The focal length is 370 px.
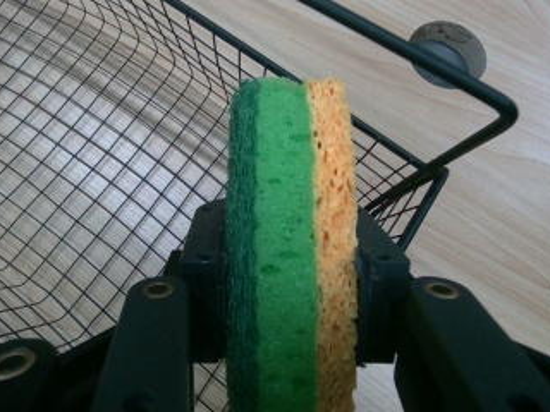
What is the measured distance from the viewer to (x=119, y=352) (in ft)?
0.180

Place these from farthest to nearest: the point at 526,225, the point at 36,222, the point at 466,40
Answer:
the point at 466,40
the point at 526,225
the point at 36,222

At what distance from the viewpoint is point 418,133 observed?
8.81 inches

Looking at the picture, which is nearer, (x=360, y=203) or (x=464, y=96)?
(x=360, y=203)

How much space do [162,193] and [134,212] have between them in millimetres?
18

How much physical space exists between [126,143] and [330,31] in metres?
0.143

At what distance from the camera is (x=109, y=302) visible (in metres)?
0.180

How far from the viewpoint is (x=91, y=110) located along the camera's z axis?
0.672 feet

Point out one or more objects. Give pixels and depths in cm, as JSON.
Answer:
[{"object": "sponge", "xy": [287, 249], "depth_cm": 7.5}, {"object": "basket", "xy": [54, 198], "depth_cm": 19.1}]

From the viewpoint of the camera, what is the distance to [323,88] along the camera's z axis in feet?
0.282

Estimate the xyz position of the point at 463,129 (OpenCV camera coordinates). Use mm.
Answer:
(110, -45, 227)

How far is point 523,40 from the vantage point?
24.8 centimetres

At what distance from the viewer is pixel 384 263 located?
76 millimetres

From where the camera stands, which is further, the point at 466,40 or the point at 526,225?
the point at 466,40

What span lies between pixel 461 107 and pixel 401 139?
4.5 cm

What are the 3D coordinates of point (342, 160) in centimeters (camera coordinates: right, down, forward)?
(1.4, -1.0, 8.1)

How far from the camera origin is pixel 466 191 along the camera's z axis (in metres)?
0.217

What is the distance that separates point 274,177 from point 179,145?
0.141m
